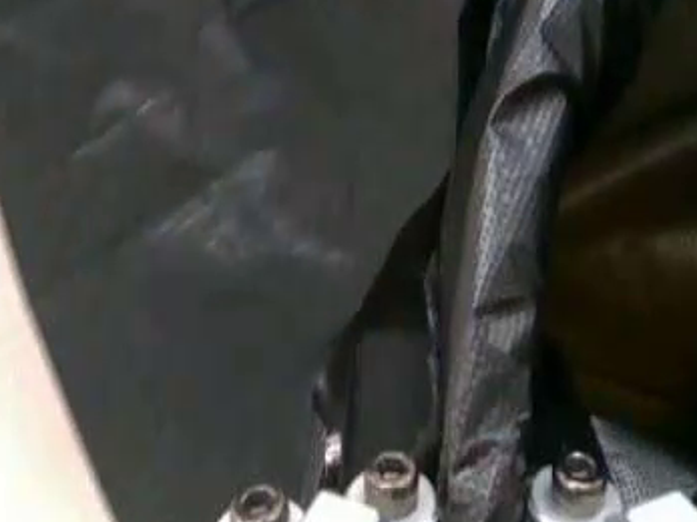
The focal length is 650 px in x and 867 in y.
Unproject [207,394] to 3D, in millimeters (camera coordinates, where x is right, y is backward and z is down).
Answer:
(-58, -272, 42)

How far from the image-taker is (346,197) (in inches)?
12.77

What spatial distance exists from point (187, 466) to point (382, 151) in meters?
0.148

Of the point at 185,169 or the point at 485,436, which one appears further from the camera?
the point at 185,169

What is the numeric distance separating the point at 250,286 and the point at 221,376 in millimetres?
33

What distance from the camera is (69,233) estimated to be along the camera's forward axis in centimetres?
23.4

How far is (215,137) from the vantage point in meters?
0.282

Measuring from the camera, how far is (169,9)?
264mm

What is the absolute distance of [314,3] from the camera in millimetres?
305

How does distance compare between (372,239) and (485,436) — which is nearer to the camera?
(485,436)

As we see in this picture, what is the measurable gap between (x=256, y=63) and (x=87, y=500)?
0.521ft

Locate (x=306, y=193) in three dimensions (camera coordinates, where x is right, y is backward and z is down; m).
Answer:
(-0.019, -0.311, -0.023)

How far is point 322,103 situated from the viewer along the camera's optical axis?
313 mm

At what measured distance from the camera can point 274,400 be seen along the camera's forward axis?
29.9cm

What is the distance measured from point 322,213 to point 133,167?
0.309 feet

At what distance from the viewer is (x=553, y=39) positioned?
0.103m

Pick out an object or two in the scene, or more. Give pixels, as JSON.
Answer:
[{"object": "garbage bag", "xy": [497, 290]}]

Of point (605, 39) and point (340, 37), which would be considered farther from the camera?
point (340, 37)
